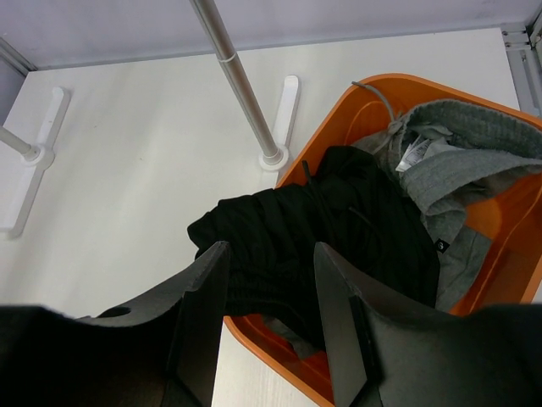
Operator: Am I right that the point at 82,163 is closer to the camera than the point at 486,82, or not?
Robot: No
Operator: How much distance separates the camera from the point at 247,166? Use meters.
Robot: ~0.614 metres
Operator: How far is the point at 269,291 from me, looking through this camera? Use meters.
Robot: ~0.347 metres
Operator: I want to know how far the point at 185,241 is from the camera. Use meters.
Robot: ~0.578 metres
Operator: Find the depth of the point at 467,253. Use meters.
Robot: ~0.440 metres
